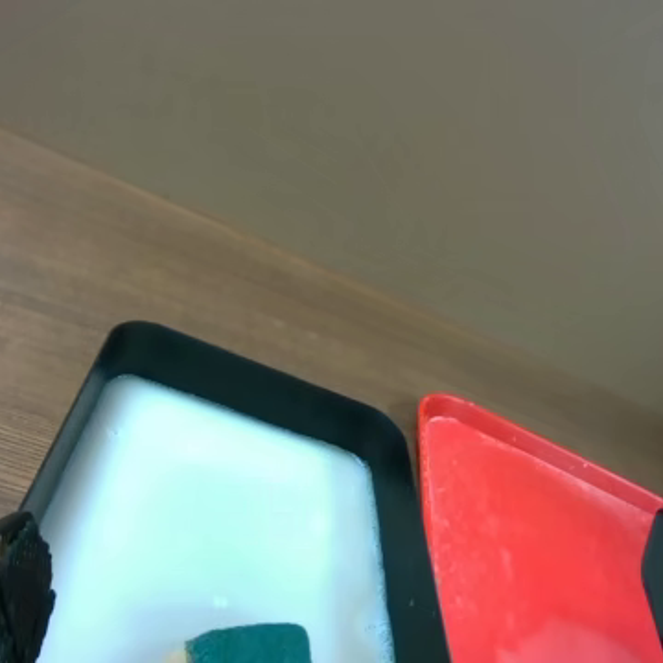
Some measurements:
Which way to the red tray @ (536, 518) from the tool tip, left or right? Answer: Right.
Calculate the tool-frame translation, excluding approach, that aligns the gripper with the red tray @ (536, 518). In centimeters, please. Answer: 14.0cm right, 24.7cm down.
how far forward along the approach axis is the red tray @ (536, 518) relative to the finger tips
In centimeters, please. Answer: 26.7cm.
